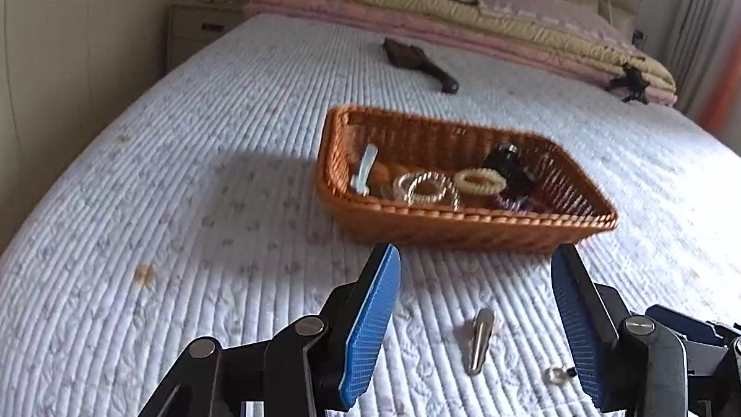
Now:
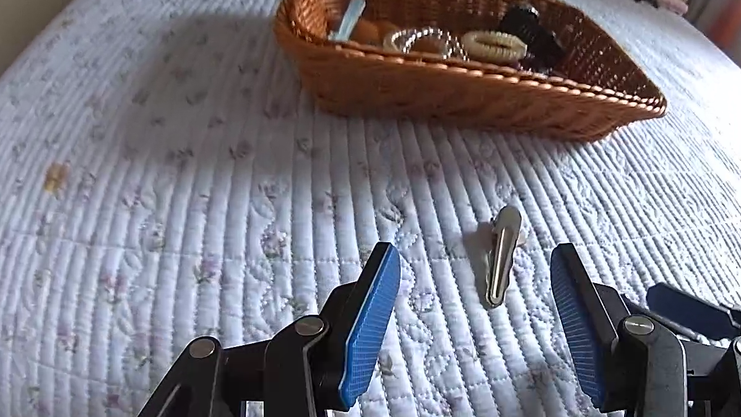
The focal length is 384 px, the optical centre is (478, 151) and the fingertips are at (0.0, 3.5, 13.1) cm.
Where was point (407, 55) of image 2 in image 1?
[410, 204]
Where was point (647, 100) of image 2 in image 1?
[599, 217]
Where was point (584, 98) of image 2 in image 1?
[544, 226]
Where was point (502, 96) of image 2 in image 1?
[481, 229]
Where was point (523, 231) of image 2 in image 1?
[498, 324]
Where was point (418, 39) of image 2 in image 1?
[419, 183]
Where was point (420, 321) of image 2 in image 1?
[423, 383]
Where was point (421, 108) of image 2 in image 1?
[423, 238]
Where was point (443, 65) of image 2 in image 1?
[436, 213]
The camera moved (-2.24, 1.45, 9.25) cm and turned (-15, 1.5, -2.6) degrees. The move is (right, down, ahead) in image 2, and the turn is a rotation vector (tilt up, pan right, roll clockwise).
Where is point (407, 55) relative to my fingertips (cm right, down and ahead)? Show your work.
Match in image 1: (410, 204)
Lens distortion: too large to triangulate
Estimated depth ≈ 18.9 cm
Right of the camera ≈ -3.6 cm
Down from the camera ≈ -4.9 cm
From the fingertips = (right, down, depth) - fingertips = (-3.6, -4.9, 18.9) - (0.0, 3.5, 13.1) = (-3.6, -8.4, 5.8) cm
Between the fingers? no
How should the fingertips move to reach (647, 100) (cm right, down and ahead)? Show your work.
Match in image 1: (599, 217)
Lens distortion: too large to triangulate
Estimated depth ≈ 26.8 cm
Right of the camera ≈ 12.8 cm
Down from the camera ≈ -3.8 cm
From the fingertips = (right, down, depth) - fingertips = (12.8, -3.8, 26.8) - (0.0, 3.5, 13.1) = (12.8, -7.3, 13.7) cm
Between the fingers? no
